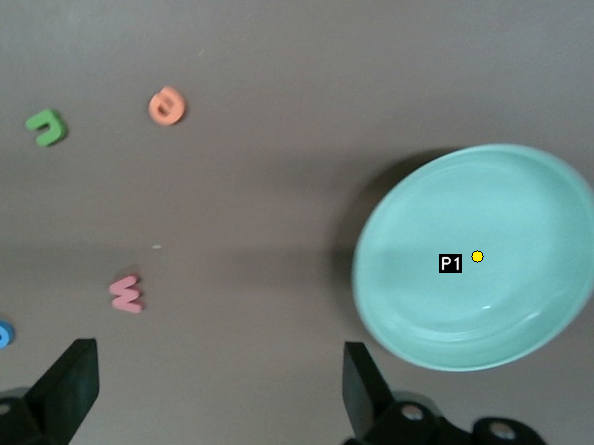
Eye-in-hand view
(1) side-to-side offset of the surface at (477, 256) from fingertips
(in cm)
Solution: Right 20.6 cm.
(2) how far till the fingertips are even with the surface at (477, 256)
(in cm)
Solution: Approx. 19.0 cm.
